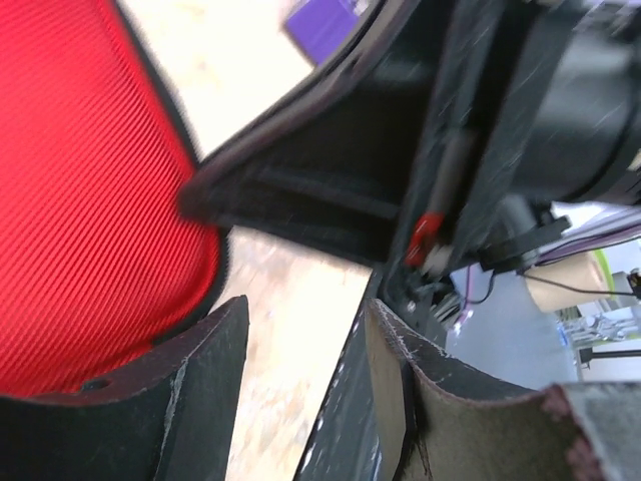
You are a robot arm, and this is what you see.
If I'm looking through this camera, how far away is the spot at (x=395, y=136)? Measure in cm.
11.5 centimeters

The spot at (x=578, y=369) or the spot at (x=34, y=386), farther from camera?
the spot at (x=578, y=369)

Camera-to-spot at (x=86, y=263) range? Measure in cm.
11.0 centimeters

Estimate the distance that separates the spot at (x=34, y=386) and the spot at (x=343, y=454). Measure in cm.
22.5 centimeters

Would you say the spot at (x=75, y=292) is behind the spot at (x=343, y=454), depth-wise, from the camera's view? (Y/N)
N

Measure the spot at (x=86, y=263) to the spot at (x=578, y=369), straight line. Measure in cm.
91.2 centimeters

